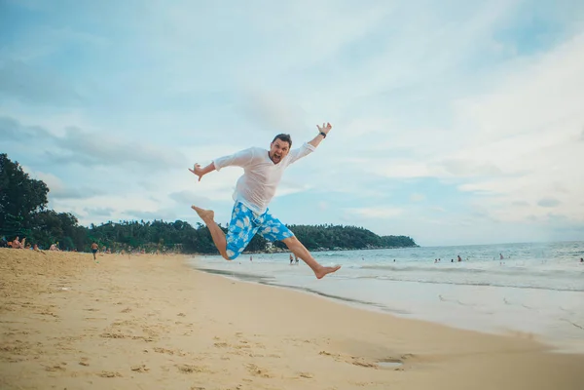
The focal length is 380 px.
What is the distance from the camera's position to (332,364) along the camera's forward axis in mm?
4641

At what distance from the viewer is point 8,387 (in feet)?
9.21

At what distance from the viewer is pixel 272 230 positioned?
451 cm

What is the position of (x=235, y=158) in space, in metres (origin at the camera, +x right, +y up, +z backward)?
(-0.61, 0.39, -4.12)

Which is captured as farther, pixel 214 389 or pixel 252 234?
pixel 252 234

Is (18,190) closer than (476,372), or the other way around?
(476,372)

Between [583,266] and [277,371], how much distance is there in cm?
2463

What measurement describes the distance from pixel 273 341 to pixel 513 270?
20056mm

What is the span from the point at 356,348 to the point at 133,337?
10.2ft

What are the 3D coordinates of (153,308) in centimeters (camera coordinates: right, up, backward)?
(-256, -209, -708)

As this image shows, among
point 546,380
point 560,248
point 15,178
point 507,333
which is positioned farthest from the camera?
point 560,248

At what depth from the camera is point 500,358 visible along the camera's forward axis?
5.15 m

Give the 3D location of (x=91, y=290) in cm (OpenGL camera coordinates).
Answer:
(-448, -212, -856)

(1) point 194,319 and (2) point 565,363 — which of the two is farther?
(1) point 194,319

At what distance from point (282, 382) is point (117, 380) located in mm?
1485

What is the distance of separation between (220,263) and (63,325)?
1633 inches

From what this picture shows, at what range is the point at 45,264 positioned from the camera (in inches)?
522

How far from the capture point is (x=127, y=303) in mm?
7230

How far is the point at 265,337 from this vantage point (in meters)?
5.76

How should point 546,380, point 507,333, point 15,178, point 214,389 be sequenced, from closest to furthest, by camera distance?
1. point 214,389
2. point 546,380
3. point 507,333
4. point 15,178

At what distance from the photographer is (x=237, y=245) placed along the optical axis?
426cm

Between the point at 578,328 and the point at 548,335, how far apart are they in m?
0.93

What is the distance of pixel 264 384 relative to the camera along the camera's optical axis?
358cm
